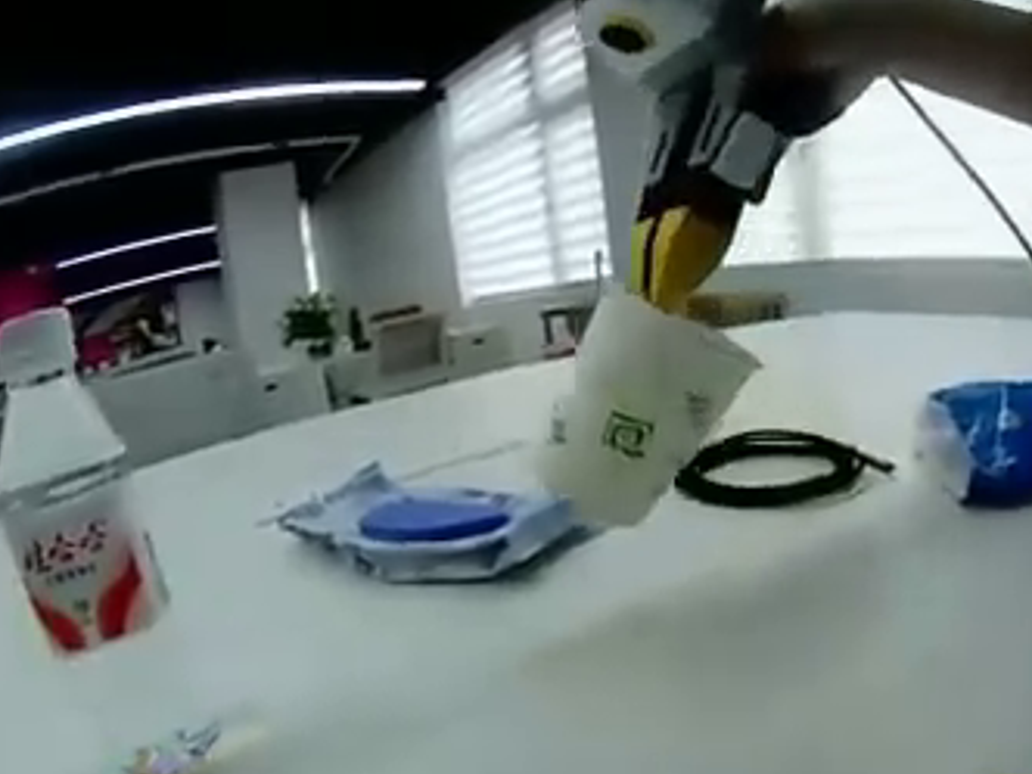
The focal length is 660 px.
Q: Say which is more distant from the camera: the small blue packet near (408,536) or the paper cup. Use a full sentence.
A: Ranking the small blue packet near (408,536) and the paper cup by depth, the farther comes out as the small blue packet.
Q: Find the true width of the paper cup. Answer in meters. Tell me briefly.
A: The paper cup is approximately 0.053 metres in width.
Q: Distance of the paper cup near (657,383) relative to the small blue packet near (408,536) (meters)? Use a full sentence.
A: Between the small blue packet near (408,536) and the paper cup near (657,383), the distance is 0.215 metres.
